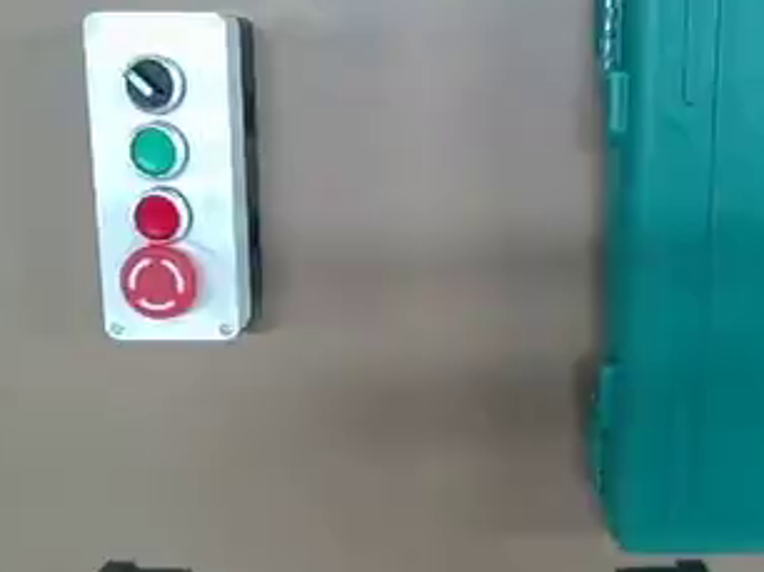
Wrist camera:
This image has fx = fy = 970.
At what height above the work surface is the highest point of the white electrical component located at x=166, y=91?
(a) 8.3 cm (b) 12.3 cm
a
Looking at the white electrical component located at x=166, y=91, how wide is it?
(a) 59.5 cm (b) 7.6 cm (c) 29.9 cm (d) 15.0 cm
b
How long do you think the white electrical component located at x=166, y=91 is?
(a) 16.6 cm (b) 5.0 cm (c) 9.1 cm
a
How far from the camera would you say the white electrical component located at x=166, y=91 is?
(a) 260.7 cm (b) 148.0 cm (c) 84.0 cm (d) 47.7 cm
d
